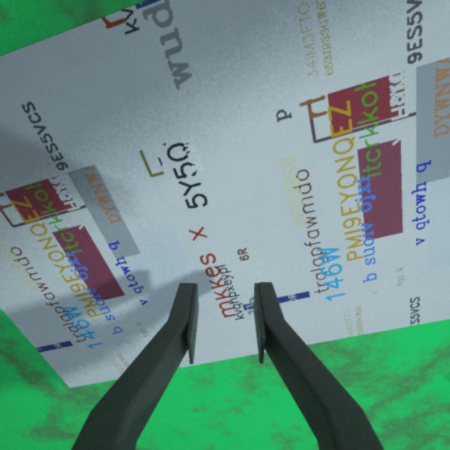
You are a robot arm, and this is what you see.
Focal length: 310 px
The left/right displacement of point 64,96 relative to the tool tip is 7 cm left.
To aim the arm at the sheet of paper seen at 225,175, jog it 0 cm left and 5 cm up.
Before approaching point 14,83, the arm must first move 9 cm left and 9 cm up.
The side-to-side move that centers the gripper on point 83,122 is 7 cm left.
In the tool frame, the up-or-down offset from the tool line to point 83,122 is 8 cm up.
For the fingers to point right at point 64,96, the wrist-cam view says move up.
